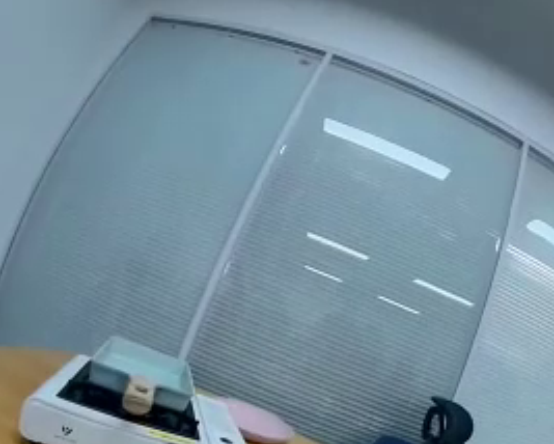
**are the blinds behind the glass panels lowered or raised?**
The blinds are lowered.

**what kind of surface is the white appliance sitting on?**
It's on a light brown, wood-coloured tabletop.

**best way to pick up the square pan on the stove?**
Grip its handle and keep it level.

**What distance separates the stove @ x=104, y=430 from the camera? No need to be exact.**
33 centimetres

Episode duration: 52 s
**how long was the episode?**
52 s

